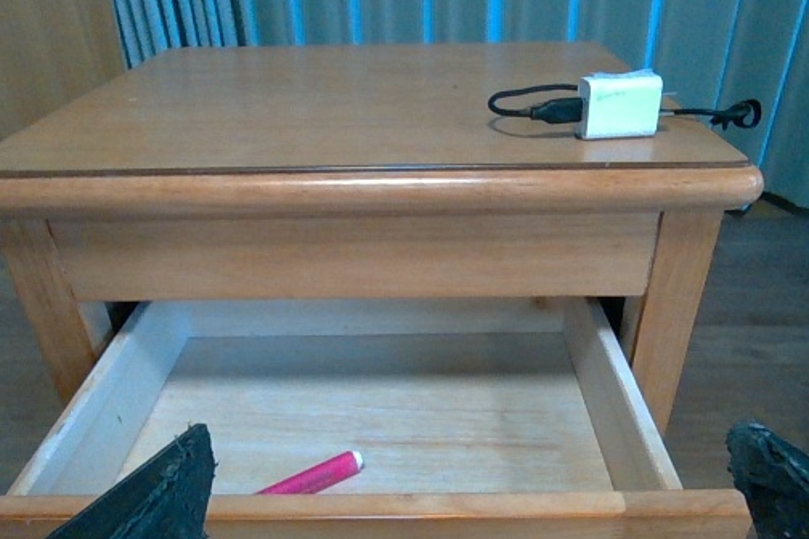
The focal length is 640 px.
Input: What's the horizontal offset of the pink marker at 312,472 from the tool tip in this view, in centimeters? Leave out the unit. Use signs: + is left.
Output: +7
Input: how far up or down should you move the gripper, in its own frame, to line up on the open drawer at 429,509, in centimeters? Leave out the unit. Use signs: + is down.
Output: +15
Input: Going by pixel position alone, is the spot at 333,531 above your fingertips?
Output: no
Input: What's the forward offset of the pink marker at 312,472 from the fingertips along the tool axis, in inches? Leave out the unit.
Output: 9
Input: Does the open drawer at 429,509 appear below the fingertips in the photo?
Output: yes
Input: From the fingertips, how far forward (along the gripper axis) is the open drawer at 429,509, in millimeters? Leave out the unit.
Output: 119
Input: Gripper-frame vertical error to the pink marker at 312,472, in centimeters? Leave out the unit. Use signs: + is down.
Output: +24
